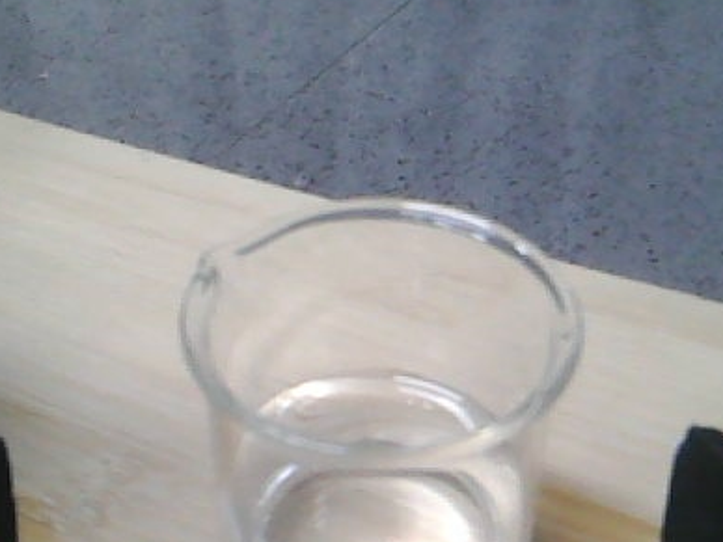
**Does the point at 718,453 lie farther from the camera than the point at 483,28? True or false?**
False

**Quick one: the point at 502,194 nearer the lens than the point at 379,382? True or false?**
False

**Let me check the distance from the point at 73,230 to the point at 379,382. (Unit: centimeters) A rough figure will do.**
About 11 centimeters

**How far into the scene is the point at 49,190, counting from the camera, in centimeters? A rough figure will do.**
About 25 centimeters

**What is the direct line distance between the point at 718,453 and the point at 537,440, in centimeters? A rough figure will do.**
About 7 centimeters

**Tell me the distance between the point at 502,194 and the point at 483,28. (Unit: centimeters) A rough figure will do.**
About 14 centimeters

